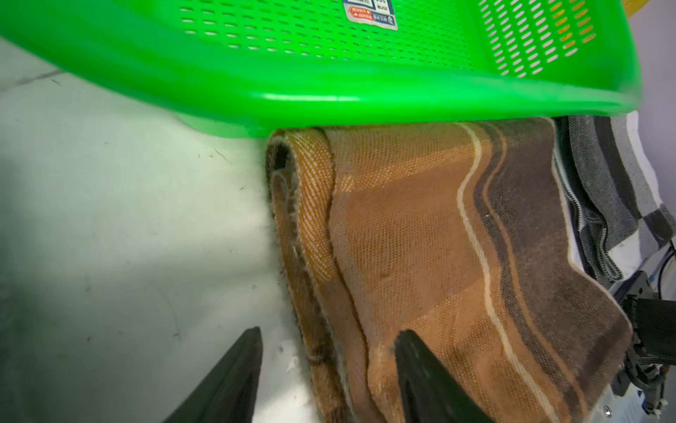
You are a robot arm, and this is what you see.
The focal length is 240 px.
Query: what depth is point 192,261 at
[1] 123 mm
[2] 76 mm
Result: [1]
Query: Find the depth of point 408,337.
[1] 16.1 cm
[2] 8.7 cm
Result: [2]
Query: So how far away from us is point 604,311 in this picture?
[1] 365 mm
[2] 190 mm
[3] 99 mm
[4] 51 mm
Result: [2]
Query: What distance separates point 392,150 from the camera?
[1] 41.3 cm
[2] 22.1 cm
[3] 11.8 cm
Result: [3]
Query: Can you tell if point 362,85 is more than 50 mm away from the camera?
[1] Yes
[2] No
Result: [1]
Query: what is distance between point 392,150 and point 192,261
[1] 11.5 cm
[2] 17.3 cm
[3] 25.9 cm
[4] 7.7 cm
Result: [1]
